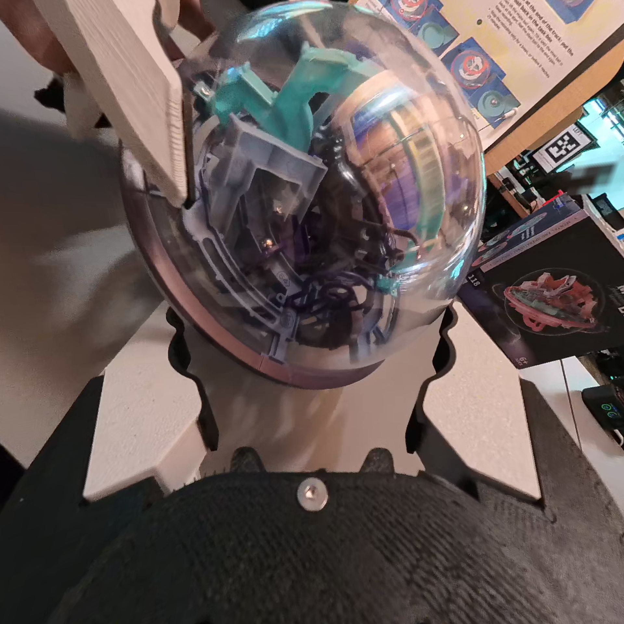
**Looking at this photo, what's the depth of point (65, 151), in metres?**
0.167 m

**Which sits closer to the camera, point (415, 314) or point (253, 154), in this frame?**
Point (253, 154)

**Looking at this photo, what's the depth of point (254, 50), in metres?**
0.082 m

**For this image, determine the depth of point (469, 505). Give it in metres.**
0.048 m

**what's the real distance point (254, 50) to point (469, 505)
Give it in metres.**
0.131 m

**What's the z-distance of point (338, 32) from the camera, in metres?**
0.083 m

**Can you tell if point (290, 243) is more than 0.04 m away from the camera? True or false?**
True

